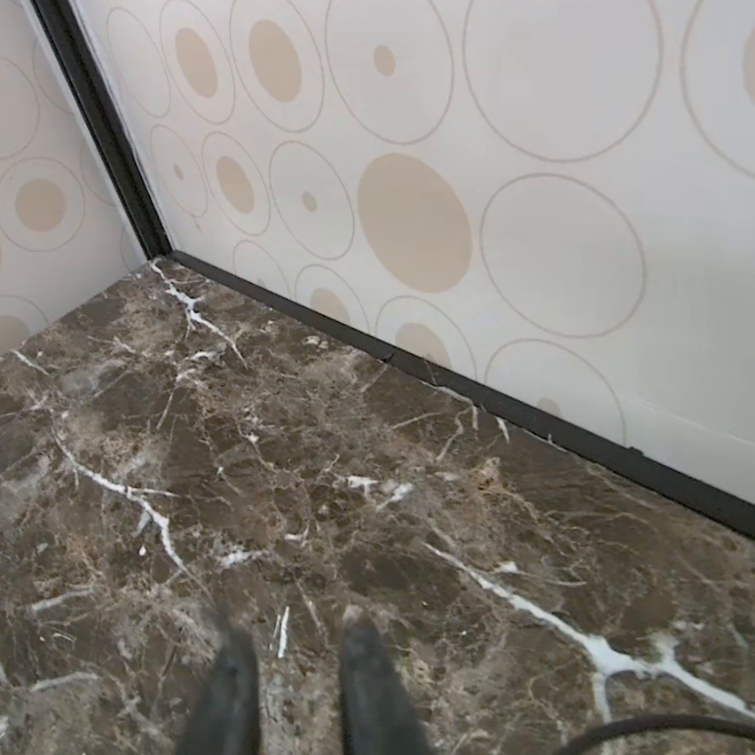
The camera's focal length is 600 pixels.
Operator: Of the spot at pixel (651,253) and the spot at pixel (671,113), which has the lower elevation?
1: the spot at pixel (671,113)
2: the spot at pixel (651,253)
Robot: 2: the spot at pixel (651,253)
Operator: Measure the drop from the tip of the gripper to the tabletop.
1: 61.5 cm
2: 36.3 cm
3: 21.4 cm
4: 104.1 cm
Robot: 3: 21.4 cm
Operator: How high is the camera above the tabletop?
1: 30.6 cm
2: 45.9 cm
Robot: 1: 30.6 cm
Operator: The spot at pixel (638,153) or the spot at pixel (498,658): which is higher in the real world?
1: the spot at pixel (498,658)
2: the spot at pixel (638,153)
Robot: 2: the spot at pixel (638,153)
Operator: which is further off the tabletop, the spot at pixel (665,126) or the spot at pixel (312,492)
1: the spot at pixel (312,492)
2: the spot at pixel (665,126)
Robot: 2: the spot at pixel (665,126)
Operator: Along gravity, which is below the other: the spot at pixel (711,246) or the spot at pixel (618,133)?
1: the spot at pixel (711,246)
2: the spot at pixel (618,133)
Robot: 1: the spot at pixel (711,246)
